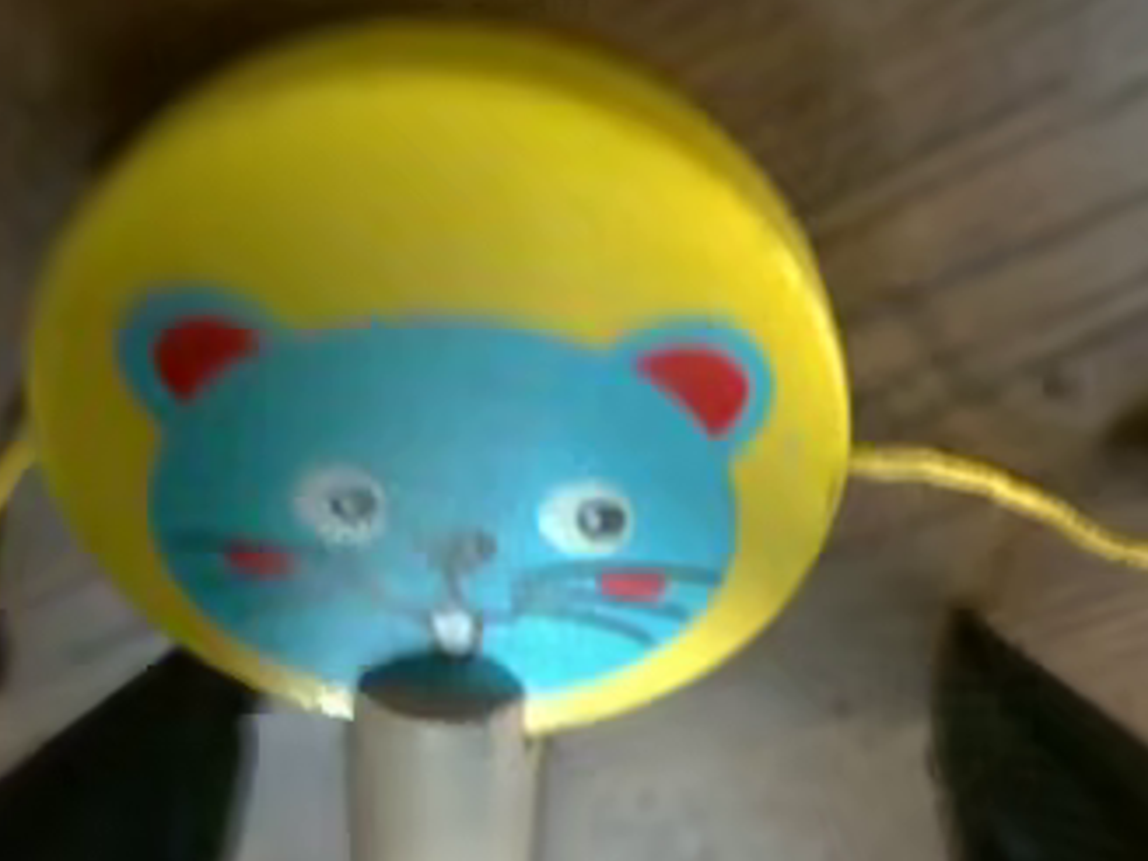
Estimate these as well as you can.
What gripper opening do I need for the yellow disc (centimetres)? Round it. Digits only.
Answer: 5
